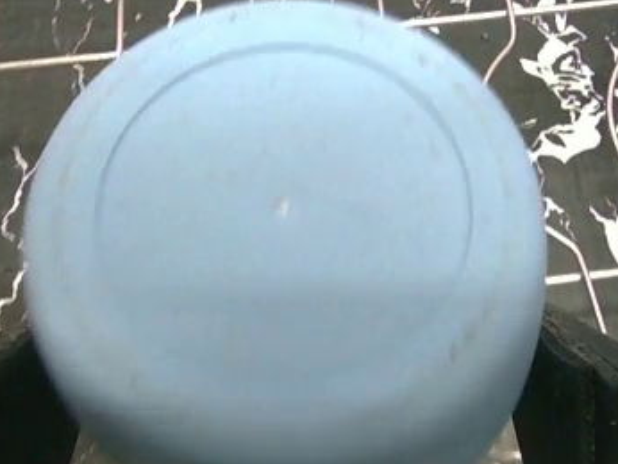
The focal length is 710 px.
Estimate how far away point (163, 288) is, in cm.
8.3
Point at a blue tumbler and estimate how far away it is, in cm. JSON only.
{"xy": [284, 216], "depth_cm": 8.6}
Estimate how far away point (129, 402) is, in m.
0.08
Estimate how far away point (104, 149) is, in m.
0.09
